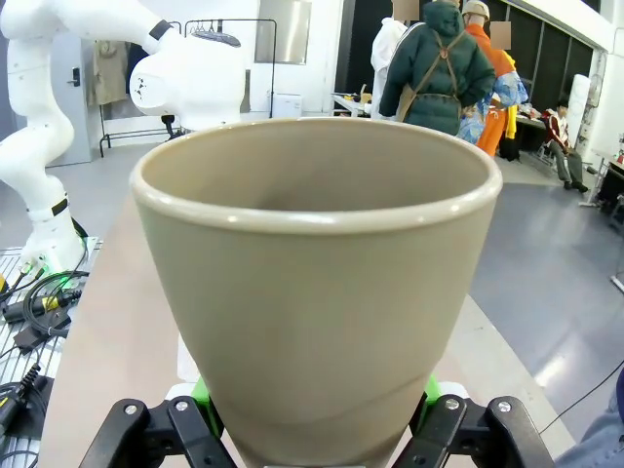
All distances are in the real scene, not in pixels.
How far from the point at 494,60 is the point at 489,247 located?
54.12 inches

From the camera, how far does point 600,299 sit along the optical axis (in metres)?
2.01

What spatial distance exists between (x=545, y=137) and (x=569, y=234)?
269.5 cm

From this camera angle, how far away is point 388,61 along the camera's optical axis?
6.029ft

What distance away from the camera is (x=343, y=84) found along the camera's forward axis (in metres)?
3.82

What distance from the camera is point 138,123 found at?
11.255 feet

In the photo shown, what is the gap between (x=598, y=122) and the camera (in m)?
4.70

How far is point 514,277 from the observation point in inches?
85.58

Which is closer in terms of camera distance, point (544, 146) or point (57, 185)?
point (57, 185)

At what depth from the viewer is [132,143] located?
139.84 inches

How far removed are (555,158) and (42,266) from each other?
5865 millimetres

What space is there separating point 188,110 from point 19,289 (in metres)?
0.65

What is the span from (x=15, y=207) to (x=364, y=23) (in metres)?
4.07

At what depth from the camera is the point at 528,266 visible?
90.18 inches

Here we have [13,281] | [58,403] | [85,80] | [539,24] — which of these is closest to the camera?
[58,403]

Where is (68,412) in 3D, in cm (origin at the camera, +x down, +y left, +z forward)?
(22.1, 32.3, 34.3)

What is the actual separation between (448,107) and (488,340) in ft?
4.10

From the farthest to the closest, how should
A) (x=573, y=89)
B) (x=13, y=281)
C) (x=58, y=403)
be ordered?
(x=573, y=89), (x=13, y=281), (x=58, y=403)

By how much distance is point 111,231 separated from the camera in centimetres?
69.7

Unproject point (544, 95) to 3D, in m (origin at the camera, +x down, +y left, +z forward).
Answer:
(-2.463, -3.779, 4.622)

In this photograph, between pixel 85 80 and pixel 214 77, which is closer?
pixel 214 77

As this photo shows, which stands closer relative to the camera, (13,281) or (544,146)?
(13,281)

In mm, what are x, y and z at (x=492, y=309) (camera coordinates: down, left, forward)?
(385, -1039, 1879)
